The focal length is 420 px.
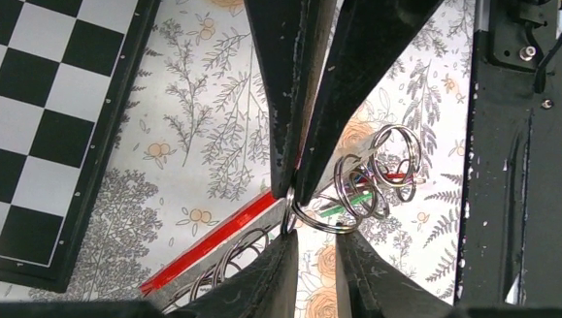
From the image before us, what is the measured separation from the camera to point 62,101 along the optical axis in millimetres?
319

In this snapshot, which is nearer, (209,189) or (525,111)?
(209,189)

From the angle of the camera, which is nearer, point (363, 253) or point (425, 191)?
point (363, 253)

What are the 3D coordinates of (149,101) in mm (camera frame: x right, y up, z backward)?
(-103, 46, -347)

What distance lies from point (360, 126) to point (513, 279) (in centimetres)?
20.1

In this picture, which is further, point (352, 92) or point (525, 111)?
point (525, 111)

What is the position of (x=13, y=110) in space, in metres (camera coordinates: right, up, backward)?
(-0.188, 0.034, -0.314)

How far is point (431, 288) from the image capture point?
1.155ft

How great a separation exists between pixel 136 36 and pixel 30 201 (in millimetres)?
142

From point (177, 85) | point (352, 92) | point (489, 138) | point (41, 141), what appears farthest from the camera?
point (489, 138)

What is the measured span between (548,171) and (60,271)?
0.425 m

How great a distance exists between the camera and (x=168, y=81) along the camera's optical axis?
0.351 meters

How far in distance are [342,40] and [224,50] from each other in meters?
0.284

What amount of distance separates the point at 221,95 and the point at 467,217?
24.3 centimetres

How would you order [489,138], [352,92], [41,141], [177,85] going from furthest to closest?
[489,138] > [177,85] > [41,141] > [352,92]

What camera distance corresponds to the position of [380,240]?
35.3 centimetres

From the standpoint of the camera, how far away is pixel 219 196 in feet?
1.125

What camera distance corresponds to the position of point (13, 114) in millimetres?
314

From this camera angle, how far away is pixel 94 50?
1.074ft

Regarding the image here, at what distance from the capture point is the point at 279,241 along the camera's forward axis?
120 mm

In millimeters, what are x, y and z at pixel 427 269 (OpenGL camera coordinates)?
(130, -98, -354)

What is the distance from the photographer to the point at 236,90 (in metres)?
0.357
